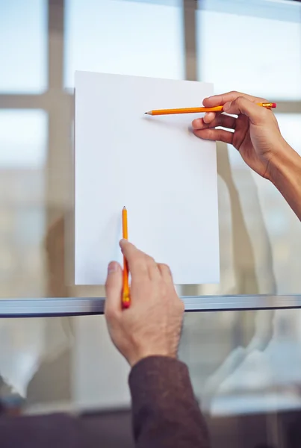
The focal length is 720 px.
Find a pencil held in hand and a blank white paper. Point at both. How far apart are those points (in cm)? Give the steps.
Pencil held in hand: pixel (200, 109), depth ~ 103.1 cm
Blank white paper: pixel (143, 178), depth ~ 100.2 cm
Offset in the image plane ~ 12.9 cm
Depth offset = 103.1 - 100.2 = 2.9 cm
Total distance = sqrt(offset in the image plane**2 + depth offset**2) = sqrt(12.9**2 + 2.9**2) = 13.2 cm
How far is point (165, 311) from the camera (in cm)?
89.1
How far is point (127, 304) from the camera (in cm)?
88.6
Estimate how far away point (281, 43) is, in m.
1.16
